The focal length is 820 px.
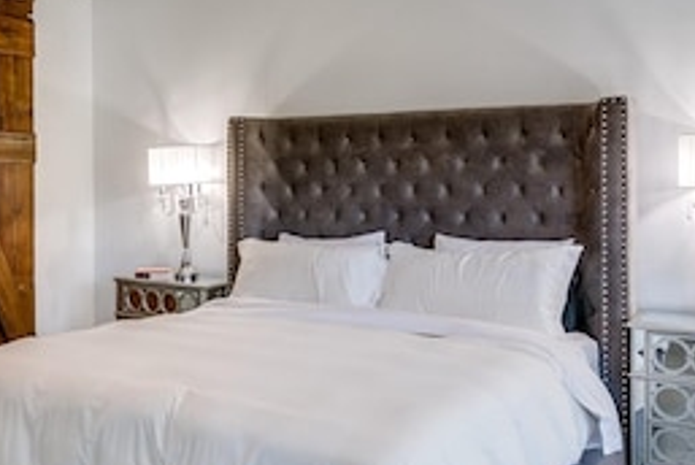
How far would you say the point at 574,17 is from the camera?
4062mm

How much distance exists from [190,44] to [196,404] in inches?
131

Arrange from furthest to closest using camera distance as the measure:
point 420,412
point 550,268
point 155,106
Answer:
1. point 155,106
2. point 550,268
3. point 420,412

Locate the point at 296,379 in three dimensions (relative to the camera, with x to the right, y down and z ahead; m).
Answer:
(-0.17, 0.47, 2.66)

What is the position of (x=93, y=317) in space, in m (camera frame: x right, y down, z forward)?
(-1.81, 0.60, 5.73)

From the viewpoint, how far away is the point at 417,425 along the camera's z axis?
2.26 meters

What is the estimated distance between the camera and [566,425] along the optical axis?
10.0 feet

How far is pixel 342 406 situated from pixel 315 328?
110 cm

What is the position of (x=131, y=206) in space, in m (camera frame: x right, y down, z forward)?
(-1.50, -0.18, 5.53)

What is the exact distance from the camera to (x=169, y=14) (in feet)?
17.3

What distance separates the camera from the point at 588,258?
389 cm

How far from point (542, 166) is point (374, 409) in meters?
2.03

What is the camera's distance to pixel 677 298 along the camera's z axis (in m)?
3.95

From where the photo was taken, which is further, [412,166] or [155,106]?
[155,106]

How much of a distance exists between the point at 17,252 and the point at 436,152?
275 cm

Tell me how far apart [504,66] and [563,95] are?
34 cm

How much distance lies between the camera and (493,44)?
428 cm

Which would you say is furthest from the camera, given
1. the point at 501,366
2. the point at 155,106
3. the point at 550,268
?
the point at 155,106

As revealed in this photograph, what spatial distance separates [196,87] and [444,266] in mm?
2234

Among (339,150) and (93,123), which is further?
(93,123)

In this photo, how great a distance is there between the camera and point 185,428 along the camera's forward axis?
2380 millimetres

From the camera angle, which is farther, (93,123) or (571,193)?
(93,123)

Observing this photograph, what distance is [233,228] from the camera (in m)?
4.83
